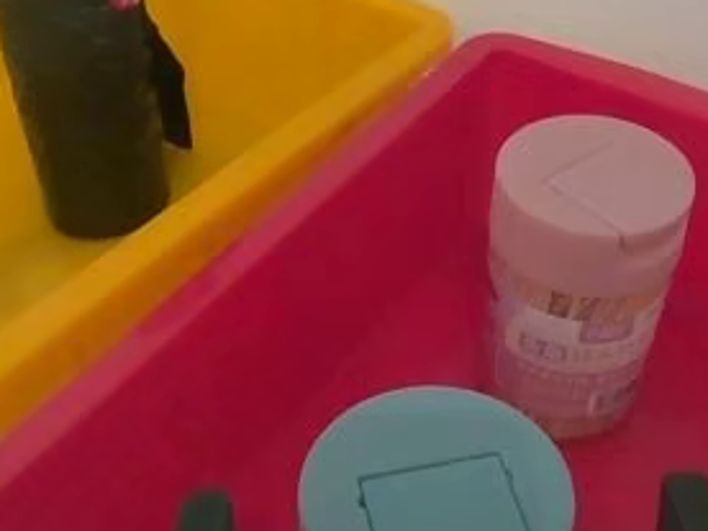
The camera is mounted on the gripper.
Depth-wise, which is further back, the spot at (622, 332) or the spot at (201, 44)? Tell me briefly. The spot at (201, 44).
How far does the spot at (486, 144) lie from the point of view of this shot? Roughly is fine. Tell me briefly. 0.33 m from the camera.
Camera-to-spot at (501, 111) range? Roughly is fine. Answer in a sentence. The camera is 0.32 m from the spot at (501, 111).
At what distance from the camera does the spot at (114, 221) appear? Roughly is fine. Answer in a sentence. The spot at (114, 221) sits about 0.35 m away.
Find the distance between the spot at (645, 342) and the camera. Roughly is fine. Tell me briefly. Approximately 0.27 m.
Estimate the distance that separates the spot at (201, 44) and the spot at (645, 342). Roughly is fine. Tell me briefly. Roughly 0.22 m in a straight line.
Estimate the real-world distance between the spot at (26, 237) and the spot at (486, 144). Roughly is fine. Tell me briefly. Straight line: 0.16 m.
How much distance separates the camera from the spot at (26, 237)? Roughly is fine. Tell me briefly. Approximately 0.36 m.
